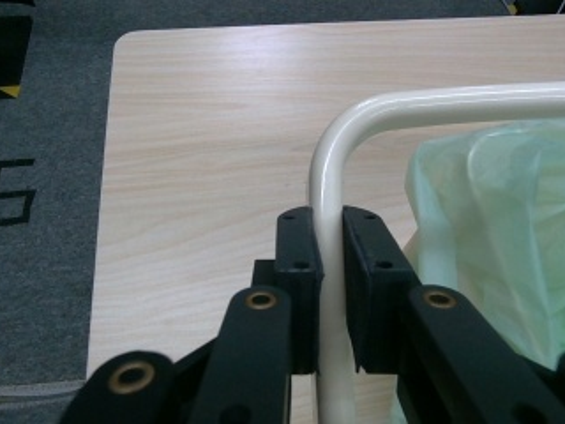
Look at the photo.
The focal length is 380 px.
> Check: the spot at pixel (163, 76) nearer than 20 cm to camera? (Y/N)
N
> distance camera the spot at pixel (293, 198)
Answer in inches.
I'd estimate 12.9 in.
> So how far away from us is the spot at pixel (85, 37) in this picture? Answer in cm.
Depth: 128.5 cm.
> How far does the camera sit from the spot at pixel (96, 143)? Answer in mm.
The camera is 1098 mm from the spot at pixel (96, 143).
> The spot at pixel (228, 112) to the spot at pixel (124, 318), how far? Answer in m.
Close to 0.203 m.
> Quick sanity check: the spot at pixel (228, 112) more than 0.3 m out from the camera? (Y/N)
Y
